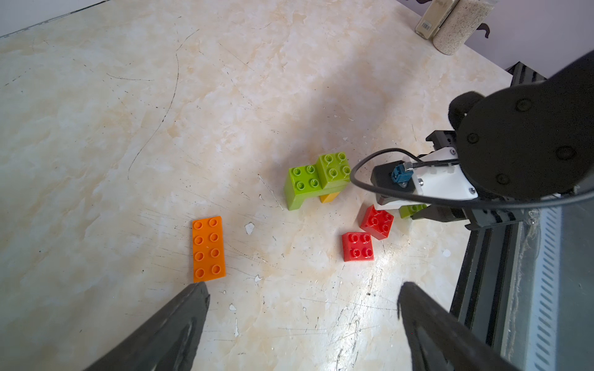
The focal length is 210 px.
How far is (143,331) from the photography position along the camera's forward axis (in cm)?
6.5

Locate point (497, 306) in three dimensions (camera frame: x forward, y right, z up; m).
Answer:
(0.275, 0.262, -0.161)

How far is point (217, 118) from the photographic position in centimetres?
31.0

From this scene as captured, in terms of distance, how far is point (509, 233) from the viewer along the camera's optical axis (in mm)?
324

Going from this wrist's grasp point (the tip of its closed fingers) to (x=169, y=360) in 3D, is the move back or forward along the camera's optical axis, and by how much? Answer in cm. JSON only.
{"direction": "back", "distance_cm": 1.8}

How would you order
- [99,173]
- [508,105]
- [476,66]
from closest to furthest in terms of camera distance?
[508,105]
[99,173]
[476,66]

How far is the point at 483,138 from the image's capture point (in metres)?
0.135

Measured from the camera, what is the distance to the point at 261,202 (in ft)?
0.897

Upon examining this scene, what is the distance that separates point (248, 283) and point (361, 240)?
0.143 meters

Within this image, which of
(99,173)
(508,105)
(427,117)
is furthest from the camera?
(427,117)

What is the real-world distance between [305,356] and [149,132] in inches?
12.62

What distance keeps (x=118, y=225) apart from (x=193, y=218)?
7.8cm

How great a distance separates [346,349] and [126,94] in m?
0.422

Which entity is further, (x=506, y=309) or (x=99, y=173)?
(x=506, y=309)

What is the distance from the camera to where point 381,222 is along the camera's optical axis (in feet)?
0.893

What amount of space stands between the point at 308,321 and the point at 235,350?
0.078 meters

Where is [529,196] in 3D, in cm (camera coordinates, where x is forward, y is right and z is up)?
(12.1, 13.4, -1.1)

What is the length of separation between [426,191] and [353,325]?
0.162m

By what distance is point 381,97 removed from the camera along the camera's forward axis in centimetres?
39.5

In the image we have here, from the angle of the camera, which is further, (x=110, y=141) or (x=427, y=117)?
(x=427, y=117)

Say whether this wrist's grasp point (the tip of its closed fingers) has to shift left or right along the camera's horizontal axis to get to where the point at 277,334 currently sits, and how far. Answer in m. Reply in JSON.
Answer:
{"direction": "left", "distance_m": 0.024}

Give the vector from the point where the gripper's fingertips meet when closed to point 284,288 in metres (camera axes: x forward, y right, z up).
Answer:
(0.143, -0.018, -0.069)

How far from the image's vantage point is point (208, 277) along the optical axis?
0.220 meters

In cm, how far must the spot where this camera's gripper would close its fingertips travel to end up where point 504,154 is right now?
14.4

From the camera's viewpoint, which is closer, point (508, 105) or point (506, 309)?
point (508, 105)

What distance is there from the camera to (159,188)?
25.7 cm

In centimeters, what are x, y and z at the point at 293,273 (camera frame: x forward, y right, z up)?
(24.7, -0.7, -10.7)
